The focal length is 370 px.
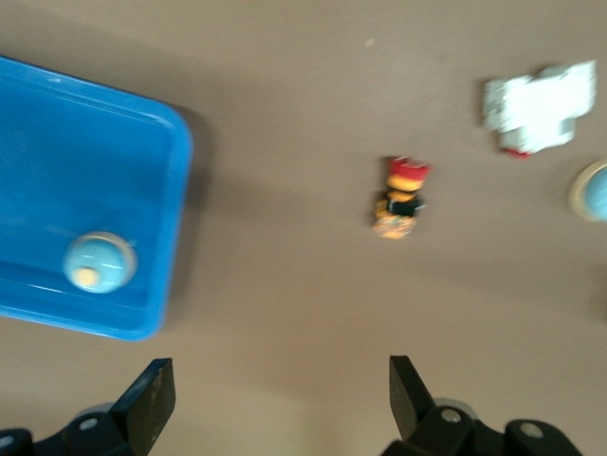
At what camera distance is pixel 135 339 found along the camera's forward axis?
1.344 feet

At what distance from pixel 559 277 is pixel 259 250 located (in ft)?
1.159

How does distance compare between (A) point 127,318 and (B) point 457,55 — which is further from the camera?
(A) point 127,318

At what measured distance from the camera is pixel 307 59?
33.7 cm

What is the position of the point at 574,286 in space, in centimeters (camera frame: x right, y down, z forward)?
(32.2, 6.8, 43.5)

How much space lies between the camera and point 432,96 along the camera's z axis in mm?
351

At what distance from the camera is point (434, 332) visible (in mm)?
453

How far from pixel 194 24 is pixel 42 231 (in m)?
0.268

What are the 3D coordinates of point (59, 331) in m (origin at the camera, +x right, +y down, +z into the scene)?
(-0.299, 0.123, 0.441)

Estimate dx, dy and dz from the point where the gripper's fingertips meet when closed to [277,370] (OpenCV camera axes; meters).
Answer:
(-0.025, 0.120, 0.305)

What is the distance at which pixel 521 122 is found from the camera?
1.080 feet

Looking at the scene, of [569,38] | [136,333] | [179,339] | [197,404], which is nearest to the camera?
[569,38]

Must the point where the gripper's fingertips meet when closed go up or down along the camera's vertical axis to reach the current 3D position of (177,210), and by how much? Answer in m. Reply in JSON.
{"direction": "up", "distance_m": 0.078}

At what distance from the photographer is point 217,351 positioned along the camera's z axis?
45.6cm

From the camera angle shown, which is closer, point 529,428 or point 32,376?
point 529,428

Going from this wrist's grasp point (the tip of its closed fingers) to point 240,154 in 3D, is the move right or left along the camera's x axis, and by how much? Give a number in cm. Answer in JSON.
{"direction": "left", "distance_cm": 5.4}

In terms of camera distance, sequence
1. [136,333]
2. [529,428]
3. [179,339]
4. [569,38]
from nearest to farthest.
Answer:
[529,428] < [569,38] < [136,333] < [179,339]

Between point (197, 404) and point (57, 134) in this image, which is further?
point (197, 404)

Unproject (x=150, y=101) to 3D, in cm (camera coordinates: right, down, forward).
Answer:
(-13.5, -11.2, 31.7)

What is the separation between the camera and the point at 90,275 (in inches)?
14.36

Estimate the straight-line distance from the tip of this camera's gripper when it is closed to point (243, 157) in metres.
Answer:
0.249

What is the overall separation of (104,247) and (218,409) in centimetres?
26.9

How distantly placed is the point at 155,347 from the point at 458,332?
0.377 metres

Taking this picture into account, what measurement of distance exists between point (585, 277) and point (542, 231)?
0.090 meters

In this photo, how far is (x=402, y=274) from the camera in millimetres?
422

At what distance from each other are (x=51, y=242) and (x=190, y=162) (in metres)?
0.181

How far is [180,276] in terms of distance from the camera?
16.40 inches
